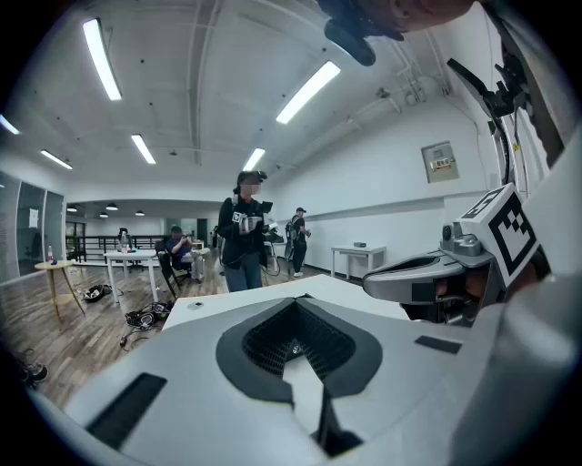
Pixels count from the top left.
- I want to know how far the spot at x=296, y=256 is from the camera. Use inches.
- That's 118 inches.
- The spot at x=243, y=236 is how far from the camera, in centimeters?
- Looks like 102 centimeters.
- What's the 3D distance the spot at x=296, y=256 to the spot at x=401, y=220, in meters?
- It's about 2.12 meters.
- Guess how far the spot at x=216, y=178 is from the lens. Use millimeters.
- 3913 millimeters, roughly.
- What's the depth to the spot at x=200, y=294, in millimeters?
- About 1939 millimeters from the camera.
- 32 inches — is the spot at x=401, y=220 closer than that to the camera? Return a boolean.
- False
